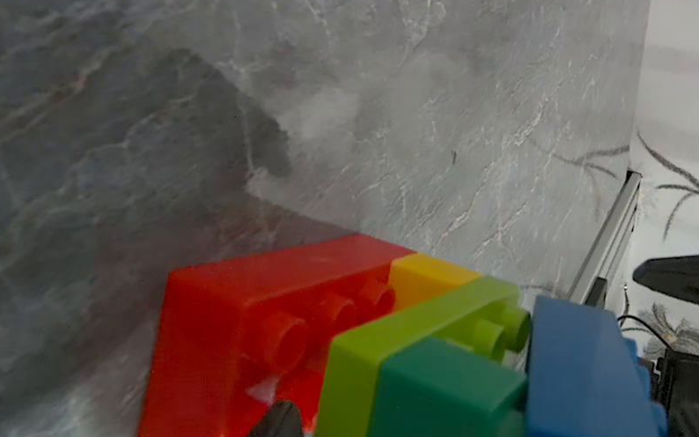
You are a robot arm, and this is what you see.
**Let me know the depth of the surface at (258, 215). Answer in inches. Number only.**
5.3

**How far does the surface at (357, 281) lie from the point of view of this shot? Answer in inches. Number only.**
5.4

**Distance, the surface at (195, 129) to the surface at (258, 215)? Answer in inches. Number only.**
1.0

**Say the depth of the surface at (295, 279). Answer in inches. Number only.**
5.0

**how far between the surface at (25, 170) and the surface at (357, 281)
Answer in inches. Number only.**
2.7

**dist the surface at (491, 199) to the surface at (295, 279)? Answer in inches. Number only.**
6.1

